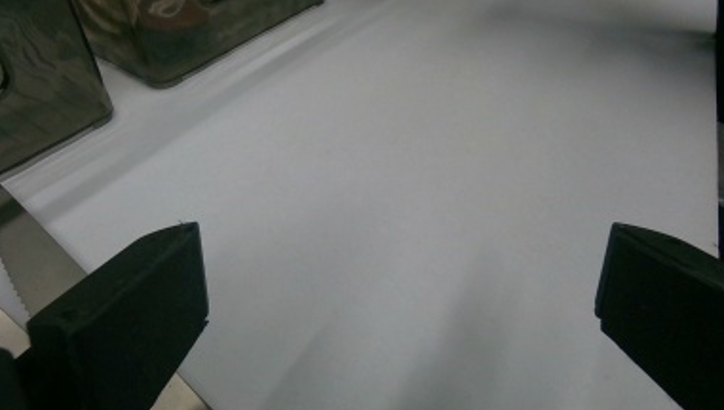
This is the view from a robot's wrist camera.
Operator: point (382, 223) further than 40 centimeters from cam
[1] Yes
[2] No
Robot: [2] No
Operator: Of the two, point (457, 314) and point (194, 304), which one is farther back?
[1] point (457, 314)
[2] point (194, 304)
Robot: [1] point (457, 314)
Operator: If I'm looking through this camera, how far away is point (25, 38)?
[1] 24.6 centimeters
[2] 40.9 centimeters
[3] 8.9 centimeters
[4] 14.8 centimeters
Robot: [4] 14.8 centimeters
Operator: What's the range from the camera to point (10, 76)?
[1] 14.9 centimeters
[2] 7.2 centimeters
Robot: [1] 14.9 centimeters
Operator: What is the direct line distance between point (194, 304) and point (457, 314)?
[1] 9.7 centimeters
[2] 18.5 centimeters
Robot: [1] 9.7 centimeters
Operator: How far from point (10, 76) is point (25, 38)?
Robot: 1.5 centimeters
